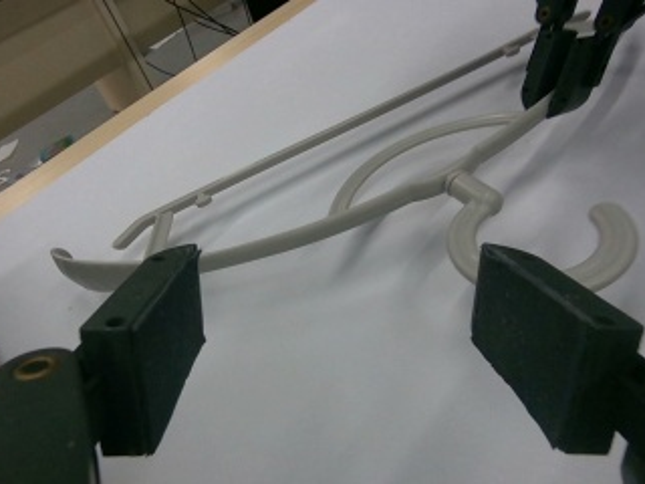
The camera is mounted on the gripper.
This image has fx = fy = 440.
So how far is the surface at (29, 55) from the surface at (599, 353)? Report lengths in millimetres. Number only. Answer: 1680
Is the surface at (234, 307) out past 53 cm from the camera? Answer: no
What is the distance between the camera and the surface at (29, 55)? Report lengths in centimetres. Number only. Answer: 131.3
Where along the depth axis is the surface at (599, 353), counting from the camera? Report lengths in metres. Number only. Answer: 0.071
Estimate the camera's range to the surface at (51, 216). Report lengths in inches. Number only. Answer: 13.4
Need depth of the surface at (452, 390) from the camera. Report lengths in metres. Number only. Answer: 0.181
